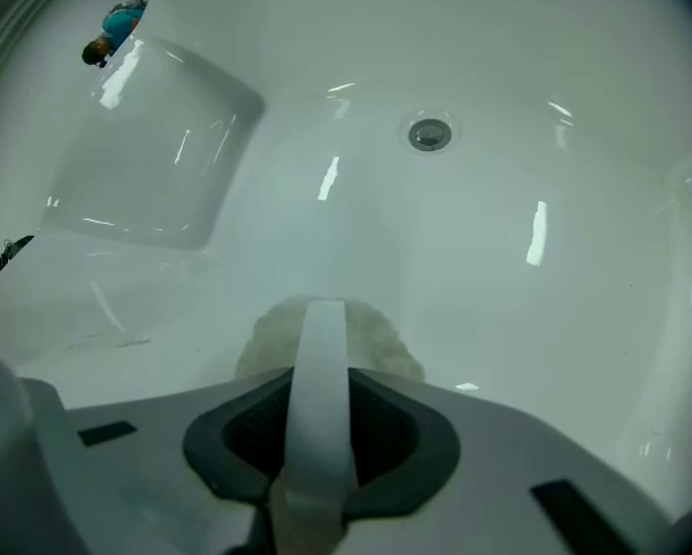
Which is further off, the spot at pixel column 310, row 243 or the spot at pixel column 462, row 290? The spot at pixel column 310, row 243
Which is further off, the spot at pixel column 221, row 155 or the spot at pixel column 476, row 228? The spot at pixel column 221, row 155
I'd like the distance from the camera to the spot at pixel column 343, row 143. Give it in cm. 31.6 cm
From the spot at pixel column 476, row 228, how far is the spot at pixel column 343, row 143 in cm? 26.0 cm
